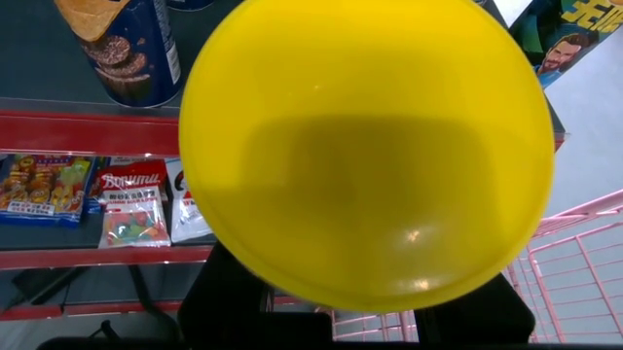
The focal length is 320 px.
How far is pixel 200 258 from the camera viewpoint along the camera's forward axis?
0.668 meters

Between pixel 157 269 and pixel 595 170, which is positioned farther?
pixel 595 170

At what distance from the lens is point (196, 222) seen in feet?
2.149

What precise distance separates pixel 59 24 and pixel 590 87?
9.346 ft

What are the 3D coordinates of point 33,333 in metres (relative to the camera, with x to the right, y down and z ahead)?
(-0.783, 0.438, 0.915)

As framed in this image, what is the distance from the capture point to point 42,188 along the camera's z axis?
24.33 inches

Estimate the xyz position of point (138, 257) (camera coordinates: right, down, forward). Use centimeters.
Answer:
(-34.3, 15.7, 64.4)

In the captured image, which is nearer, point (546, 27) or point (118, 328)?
point (546, 27)

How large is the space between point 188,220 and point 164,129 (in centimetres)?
40.8

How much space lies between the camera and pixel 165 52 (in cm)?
24.6

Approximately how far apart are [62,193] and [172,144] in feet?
1.600

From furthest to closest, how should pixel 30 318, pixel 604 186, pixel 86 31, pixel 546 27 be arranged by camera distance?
pixel 604 186 → pixel 30 318 → pixel 546 27 → pixel 86 31

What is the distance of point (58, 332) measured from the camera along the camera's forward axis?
94.2 centimetres

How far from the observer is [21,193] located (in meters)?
0.607

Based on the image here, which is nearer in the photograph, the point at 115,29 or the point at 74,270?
the point at 115,29

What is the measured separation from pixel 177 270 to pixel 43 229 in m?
0.446

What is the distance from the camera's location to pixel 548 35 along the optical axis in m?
0.275

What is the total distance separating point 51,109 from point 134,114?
6.9 centimetres

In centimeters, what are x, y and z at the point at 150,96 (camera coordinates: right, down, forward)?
(-13.1, -6.9, 26.4)

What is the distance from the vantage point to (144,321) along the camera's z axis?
3.167ft

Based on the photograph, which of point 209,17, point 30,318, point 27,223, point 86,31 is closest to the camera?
point 86,31

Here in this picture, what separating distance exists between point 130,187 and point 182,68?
1.378ft

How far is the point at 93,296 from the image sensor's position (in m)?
0.938
